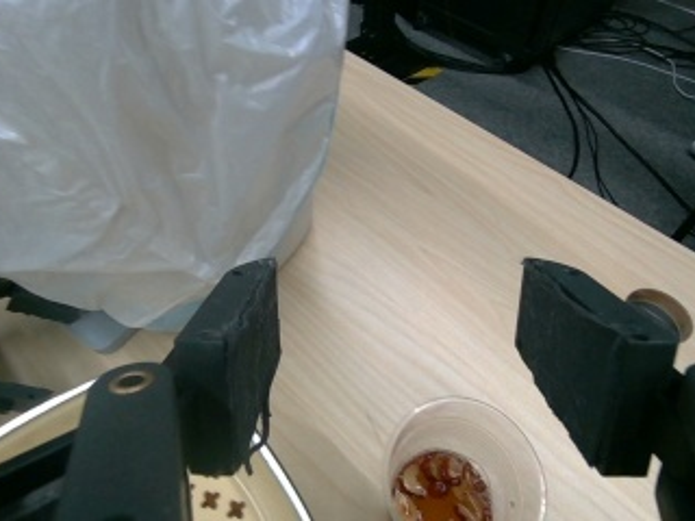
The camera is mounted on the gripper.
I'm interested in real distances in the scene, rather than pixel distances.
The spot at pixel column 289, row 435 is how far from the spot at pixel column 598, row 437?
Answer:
Straight line: 257 millimetres.
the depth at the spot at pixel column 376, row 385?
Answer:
Approximately 323 millimetres.
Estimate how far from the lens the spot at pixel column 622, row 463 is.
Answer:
72 millimetres.
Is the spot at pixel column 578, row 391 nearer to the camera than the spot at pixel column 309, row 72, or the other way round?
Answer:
The spot at pixel column 578, row 391 is closer to the camera.
